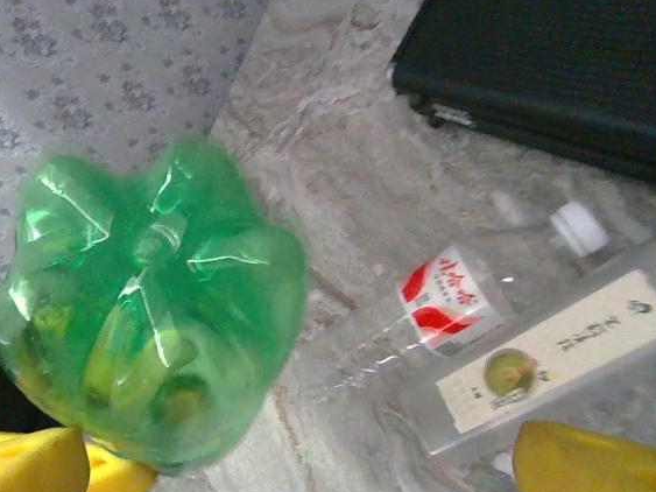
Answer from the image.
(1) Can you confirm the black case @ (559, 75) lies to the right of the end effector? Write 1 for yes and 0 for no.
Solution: 1
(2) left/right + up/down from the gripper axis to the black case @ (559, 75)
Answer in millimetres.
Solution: right: 155, up: 65
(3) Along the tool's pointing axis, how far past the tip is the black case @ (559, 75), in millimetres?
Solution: 220
